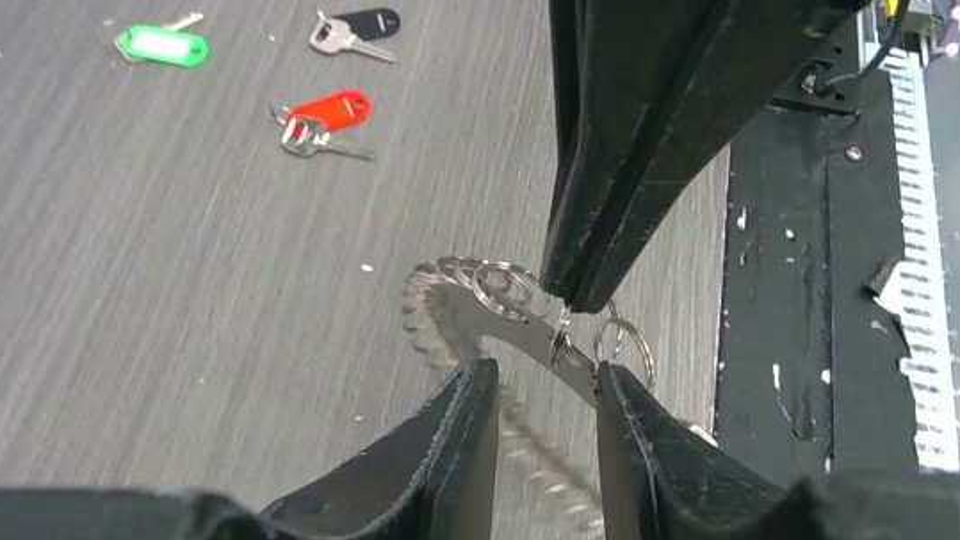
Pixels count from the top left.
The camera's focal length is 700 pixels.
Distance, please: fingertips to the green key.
15 inches

